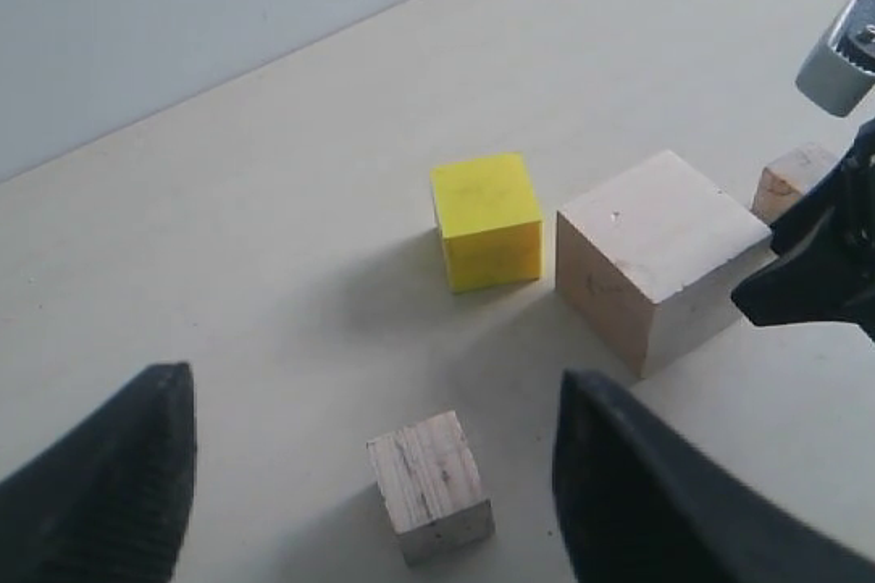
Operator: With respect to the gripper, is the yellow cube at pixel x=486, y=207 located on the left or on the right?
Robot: right
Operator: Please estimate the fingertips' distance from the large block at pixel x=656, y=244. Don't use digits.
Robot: thirty-four centimetres
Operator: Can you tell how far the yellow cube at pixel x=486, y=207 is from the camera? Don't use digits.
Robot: forty-eight centimetres
